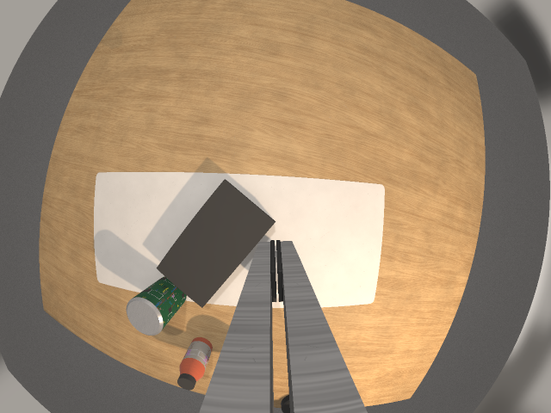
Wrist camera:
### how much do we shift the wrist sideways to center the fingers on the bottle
Estimate: 5.4 inches left.

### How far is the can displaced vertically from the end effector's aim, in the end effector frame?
Offset is 6.5 inches down.

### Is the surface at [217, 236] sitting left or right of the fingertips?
left

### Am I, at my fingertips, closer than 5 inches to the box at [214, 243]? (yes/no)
No

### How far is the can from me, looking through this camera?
Looks like 10.1 inches.

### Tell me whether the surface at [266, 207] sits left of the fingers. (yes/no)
Yes

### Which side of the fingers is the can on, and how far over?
About 6.7 inches left.

